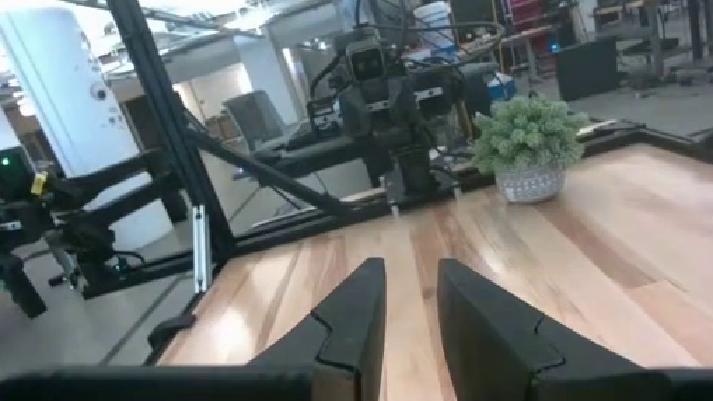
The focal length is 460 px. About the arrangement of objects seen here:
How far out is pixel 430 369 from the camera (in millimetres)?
381

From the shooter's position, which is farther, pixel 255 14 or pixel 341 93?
pixel 255 14

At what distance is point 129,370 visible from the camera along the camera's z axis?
3.6 centimetres

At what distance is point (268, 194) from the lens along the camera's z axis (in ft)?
3.08

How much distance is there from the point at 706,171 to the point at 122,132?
3932mm

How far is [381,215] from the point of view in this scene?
2.541 ft

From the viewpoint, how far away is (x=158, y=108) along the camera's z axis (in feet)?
2.41

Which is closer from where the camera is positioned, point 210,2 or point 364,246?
point 364,246

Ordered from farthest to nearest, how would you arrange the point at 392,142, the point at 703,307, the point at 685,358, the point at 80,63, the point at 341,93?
the point at 80,63, the point at 392,142, the point at 341,93, the point at 703,307, the point at 685,358

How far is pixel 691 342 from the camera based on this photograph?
0.32 m

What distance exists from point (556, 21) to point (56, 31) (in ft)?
14.21

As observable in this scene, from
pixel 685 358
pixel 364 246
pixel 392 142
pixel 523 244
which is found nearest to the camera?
pixel 685 358

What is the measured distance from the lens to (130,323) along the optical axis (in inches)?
111.13

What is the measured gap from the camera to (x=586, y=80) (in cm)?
440.1

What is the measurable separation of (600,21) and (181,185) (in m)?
4.74

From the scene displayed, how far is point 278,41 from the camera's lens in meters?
4.53

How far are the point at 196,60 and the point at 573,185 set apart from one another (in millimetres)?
4462

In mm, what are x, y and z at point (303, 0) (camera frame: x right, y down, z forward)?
(-518, -1951, 4447)

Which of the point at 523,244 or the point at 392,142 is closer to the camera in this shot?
the point at 523,244

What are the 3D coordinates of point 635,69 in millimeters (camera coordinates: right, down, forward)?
(2685, -1263, 4281)

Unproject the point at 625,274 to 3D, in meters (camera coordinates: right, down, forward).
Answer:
(0.252, 0.069, 0.418)

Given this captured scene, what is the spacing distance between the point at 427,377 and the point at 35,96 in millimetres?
3885

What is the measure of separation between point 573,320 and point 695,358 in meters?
0.09
